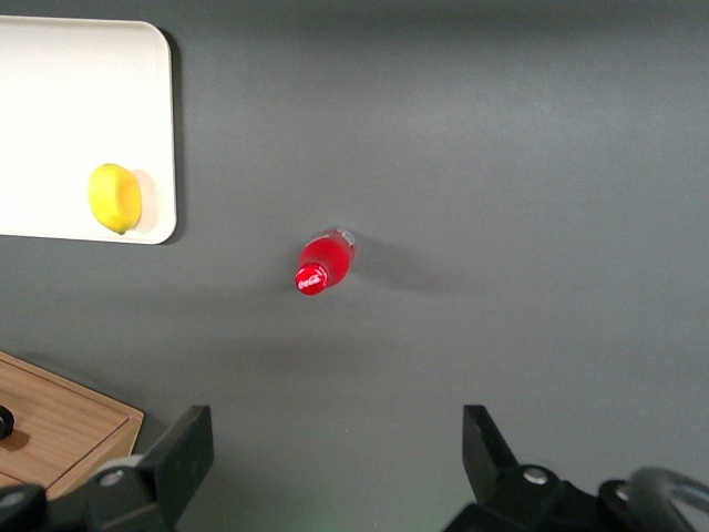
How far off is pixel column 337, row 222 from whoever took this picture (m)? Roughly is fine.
roughly 0.53m
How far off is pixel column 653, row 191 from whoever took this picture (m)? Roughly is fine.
roughly 0.50m
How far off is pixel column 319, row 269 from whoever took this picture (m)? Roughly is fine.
roughly 0.37m
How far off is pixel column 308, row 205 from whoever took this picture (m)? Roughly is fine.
roughly 0.53m
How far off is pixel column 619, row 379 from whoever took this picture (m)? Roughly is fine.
roughly 0.55m
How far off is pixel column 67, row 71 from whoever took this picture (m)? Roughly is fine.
roughly 0.52m
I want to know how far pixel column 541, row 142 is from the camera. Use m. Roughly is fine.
roughly 0.50m
